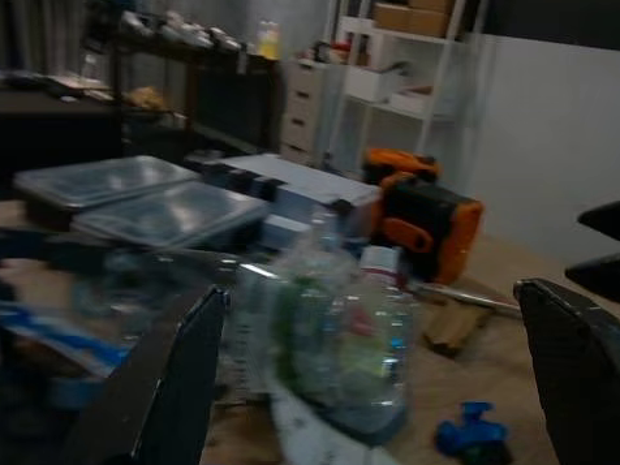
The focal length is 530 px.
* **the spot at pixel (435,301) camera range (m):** 0.458
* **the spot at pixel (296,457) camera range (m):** 0.229
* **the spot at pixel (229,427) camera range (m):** 0.291
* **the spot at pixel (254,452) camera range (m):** 0.275
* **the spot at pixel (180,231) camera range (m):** 0.435
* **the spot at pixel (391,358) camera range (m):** 0.285
